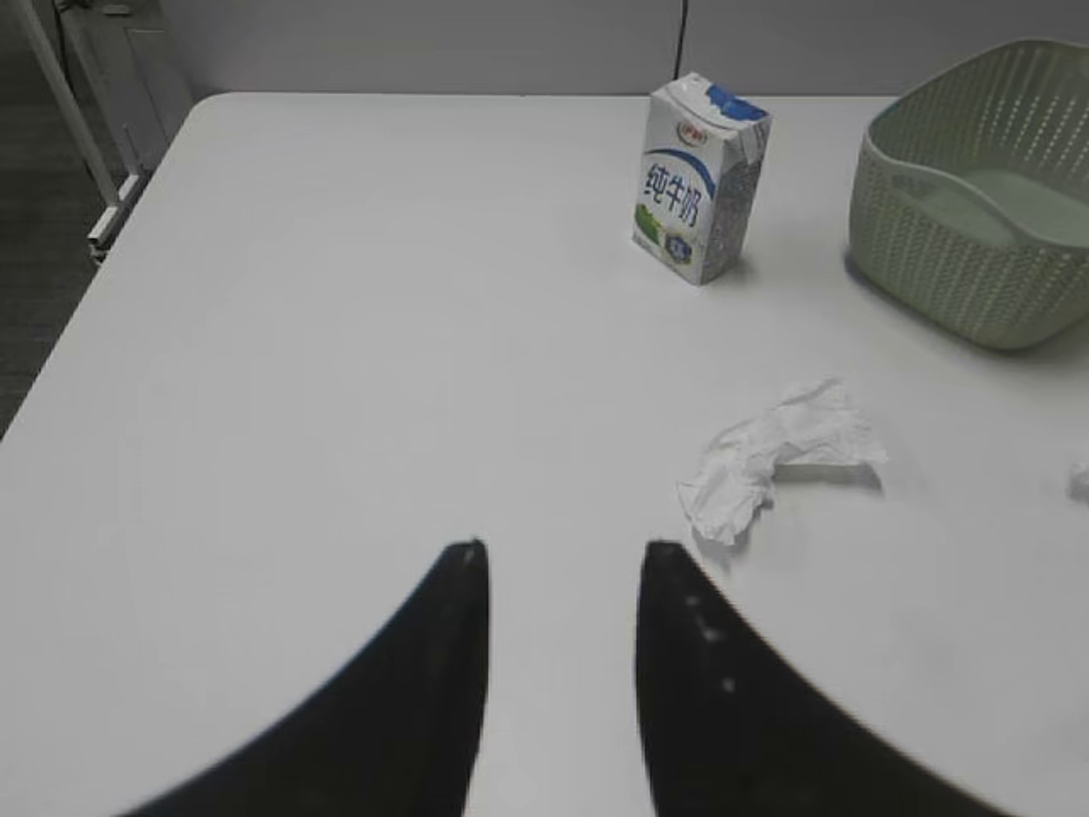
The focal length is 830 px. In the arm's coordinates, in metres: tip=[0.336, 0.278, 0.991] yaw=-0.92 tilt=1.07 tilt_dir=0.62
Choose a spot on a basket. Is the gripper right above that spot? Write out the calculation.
Basket: at (970, 256)
Going straight down, the gripper lands: below the picture
Offset right in the picture ~ 0.232 m
Offset up in the picture ~ 0.295 m
Picture right, in the arm's axes = (cos(yaw), sin(yaw)) = (cos(-0.92), sin(-0.92)) = (0.606, -0.796)
Picture up, in the arm's axes = (-sin(yaw), cos(yaw)) = (0.796, 0.606)
Move = offset right * picture right + offset up * picture up = 0.232 * (0.606, -0.796) + 0.295 * (0.796, 0.606) = (0.375, -0.006) m
New position = tip + move = (0.336, 0.278) + (0.375, -0.006) = (0.711, 0.272) m
Distance to move = sqrt(0.375**2 + (-0.006)**2) = 0.375 m
Lined up (within 0.02 m)? 0.375 >= 0.02, so no
